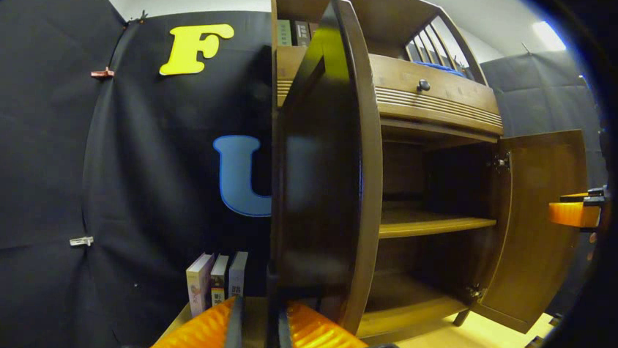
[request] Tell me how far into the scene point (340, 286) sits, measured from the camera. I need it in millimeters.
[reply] 106 mm.
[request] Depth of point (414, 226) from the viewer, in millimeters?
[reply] 450 mm.
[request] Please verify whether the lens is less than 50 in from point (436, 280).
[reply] Yes.
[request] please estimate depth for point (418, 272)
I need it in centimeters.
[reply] 77.3 cm.
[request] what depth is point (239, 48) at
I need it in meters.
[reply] 0.802 m.
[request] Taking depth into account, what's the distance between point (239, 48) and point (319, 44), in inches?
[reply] 33.7 in.
